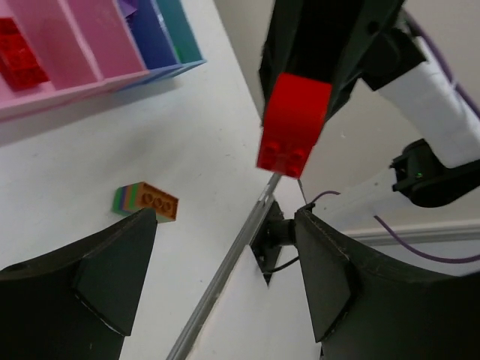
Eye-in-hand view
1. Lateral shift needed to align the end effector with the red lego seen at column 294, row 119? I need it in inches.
1.5 in right
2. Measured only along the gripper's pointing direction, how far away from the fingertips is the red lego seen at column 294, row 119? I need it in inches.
about 2.0 in
